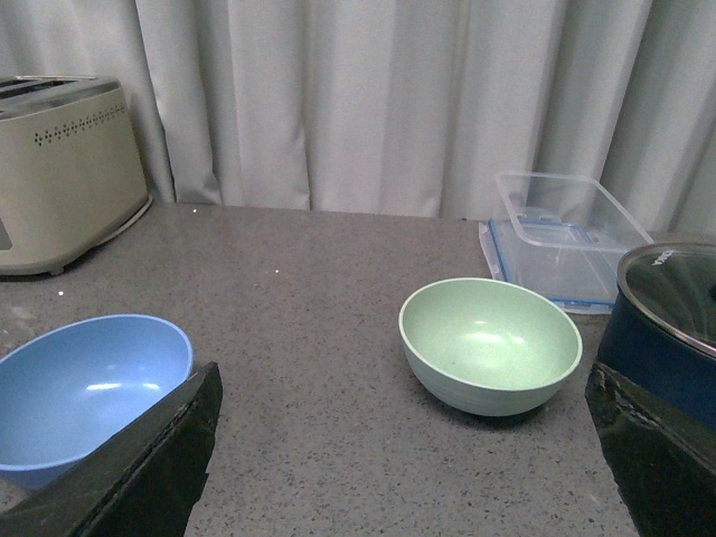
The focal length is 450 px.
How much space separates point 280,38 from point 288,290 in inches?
12.49

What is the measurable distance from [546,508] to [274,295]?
0.319 m

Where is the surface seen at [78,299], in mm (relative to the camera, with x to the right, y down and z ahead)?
(-304, 27, 480)

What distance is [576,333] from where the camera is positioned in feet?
1.080

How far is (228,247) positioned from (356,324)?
0.778 feet

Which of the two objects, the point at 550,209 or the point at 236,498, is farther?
the point at 550,209

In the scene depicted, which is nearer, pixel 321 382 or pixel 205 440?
pixel 205 440

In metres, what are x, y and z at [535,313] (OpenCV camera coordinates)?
(0.151, 0.034, 0.379)

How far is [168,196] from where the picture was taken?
70.8cm

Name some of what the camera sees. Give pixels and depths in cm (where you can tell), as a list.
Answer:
- box (561, 234): 61.8 cm
- pot lid (671, 298)
- curtain (369, 100): 58.4 cm

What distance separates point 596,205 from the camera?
59.8 cm

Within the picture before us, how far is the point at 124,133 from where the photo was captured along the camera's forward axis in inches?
24.19

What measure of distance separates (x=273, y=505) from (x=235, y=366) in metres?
0.138

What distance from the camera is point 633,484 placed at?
0.085 metres

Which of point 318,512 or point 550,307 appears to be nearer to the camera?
point 318,512

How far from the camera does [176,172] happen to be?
2.206ft

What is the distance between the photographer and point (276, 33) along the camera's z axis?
1.794 feet

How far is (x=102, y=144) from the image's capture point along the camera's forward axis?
0.566m
